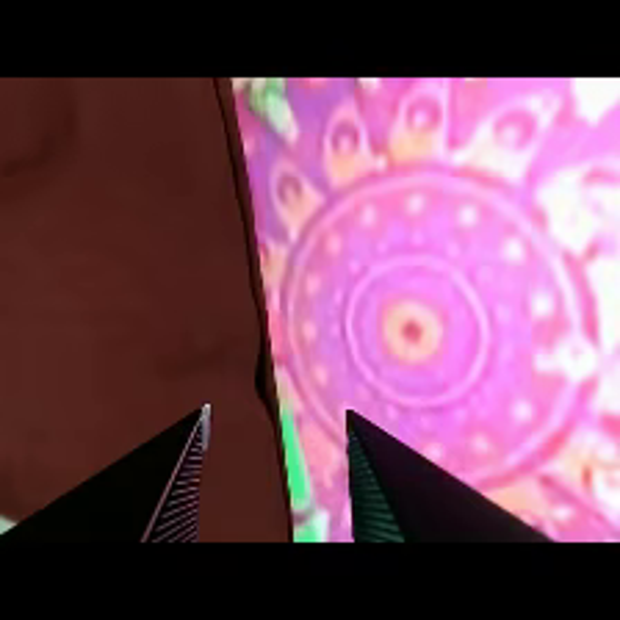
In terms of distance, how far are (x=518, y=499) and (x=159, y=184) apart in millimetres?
227

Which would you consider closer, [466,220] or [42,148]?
[466,220]

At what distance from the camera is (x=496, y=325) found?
24.9 cm

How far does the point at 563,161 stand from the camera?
0.739 ft

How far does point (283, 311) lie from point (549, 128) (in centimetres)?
14.3

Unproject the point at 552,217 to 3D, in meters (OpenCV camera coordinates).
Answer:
(0.102, -0.046, 0.230)

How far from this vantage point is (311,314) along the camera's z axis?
30.6cm

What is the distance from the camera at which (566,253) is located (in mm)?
229

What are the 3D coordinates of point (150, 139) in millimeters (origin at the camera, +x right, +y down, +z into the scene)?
(-61, -106, 327)

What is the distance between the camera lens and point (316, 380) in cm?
31.0

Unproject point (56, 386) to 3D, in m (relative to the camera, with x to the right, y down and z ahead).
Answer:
(-0.127, 0.025, 0.380)

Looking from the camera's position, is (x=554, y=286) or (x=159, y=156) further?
(x=159, y=156)

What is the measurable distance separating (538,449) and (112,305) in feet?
0.754

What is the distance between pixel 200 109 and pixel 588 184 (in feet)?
0.605

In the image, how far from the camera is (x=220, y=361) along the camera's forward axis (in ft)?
1.111

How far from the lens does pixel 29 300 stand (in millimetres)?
369

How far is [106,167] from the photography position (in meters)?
0.339

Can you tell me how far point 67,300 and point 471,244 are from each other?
0.226 metres

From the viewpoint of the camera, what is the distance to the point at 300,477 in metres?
0.323

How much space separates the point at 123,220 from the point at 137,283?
0.035 m
